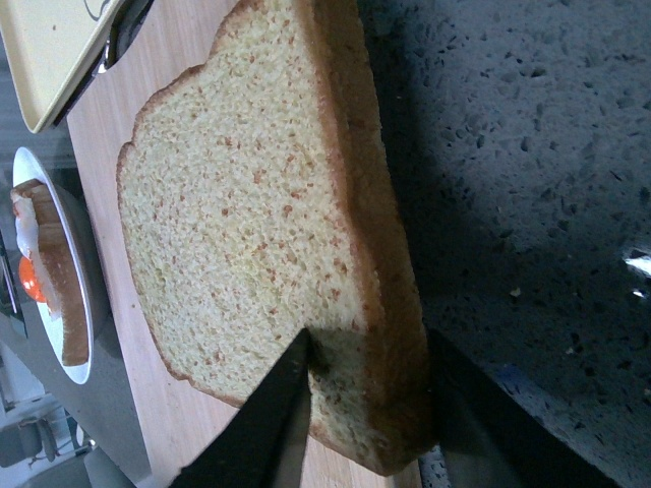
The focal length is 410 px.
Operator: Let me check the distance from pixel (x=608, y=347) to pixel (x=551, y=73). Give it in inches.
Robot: ~2.1 inches.
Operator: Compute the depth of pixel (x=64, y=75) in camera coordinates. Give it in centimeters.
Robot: ~28.4 centimeters.
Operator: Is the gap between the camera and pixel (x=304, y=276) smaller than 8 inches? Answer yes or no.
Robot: Yes.
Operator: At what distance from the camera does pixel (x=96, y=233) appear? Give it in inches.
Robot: ~10.7 inches.
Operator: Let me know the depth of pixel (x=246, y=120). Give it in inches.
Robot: ~3.8 inches.
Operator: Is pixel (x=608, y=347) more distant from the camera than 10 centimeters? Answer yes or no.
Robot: No.
